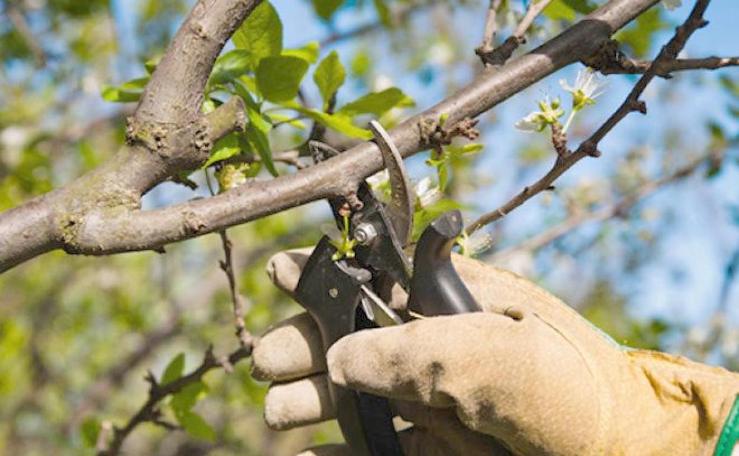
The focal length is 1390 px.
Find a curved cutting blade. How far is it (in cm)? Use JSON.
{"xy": [396, 185], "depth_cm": 71.4}
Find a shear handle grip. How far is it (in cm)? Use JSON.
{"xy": [439, 271], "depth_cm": 69.8}
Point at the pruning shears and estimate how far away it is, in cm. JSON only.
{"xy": [375, 280], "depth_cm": 74.6}
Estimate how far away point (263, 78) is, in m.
0.775
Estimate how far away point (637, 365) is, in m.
0.711
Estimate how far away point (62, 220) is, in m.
0.684
